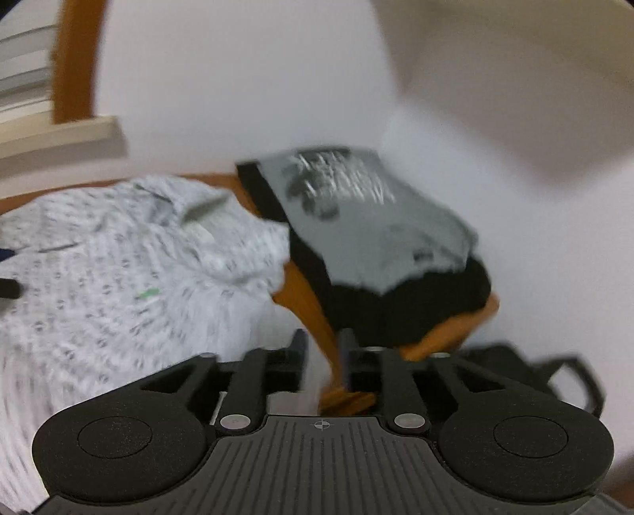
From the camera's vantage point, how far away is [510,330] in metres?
0.446

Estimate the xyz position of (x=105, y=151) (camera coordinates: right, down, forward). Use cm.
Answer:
(-34.8, -18.3, 35.4)

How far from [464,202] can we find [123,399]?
0.561m

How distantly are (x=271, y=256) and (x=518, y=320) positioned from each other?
1.388 feet

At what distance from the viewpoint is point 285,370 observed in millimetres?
86

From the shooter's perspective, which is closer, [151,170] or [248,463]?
[248,463]

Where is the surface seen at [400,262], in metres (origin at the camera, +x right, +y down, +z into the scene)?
(0.098, -0.006, 0.371)

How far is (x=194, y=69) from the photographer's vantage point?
34.9 cm

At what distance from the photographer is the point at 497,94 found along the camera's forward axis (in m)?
0.392

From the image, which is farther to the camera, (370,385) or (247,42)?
(247,42)

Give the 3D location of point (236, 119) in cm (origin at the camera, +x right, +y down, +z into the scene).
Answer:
(-14.9, -25.1, 44.6)

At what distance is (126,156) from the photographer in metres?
0.381

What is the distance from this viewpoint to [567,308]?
13.94 inches

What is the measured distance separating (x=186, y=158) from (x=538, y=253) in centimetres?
60.7

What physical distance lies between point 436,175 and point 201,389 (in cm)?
57.7

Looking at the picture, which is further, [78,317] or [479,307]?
[479,307]

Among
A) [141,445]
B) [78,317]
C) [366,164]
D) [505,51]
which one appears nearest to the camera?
[141,445]

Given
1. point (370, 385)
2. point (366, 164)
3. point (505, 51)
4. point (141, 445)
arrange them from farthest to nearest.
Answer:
point (366, 164) > point (505, 51) > point (370, 385) > point (141, 445)

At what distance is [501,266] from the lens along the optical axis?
453mm

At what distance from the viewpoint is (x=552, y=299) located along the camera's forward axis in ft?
1.232

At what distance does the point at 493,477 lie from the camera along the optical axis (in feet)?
0.124

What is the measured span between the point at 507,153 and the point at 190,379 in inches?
20.93
